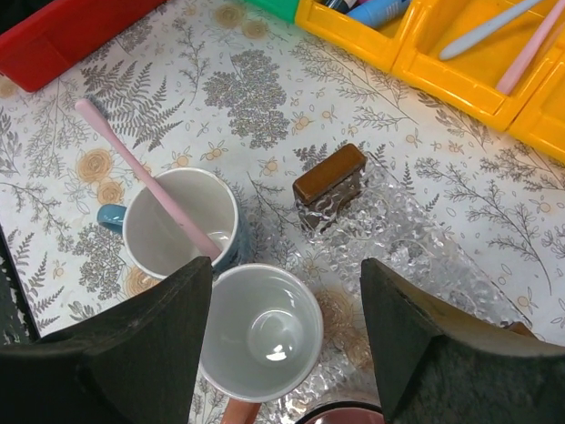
Q: What's the range from the camera to the spot at pixel <299, 218>, in cm?
A: 37.6 centimeters.
Q: For this photo, is the spot at pixel <387, 111> or the spot at pixel <351, 277> closer to the camera?
A: The spot at pixel <351, 277>.
Q: how far between the spot at pixel <299, 218> and the spot at pixel <342, 283>
Use cm.
A: 7.3 centimeters.
Q: Distance to the spot at pixel <414, 251> exceeds distance to the spot at pixel <285, 287> by how much, in cm?
A: 8.4 centimeters.
Q: Which is the more faraway one, the spot at pixel <342, 283> or the spot at pixel <167, 200>?
A: The spot at pixel <342, 283>.
Q: Any idea how far the spot at pixel <414, 251> is from the spot at pixel <285, 287>, in cm?
A: 14.4 centimeters.
Q: Estimate, in the real 3D scene, the distance from the spot at pixel <167, 200> to the spot at pixel <351, 277>. Use cm.
A: 17.1 centimeters.
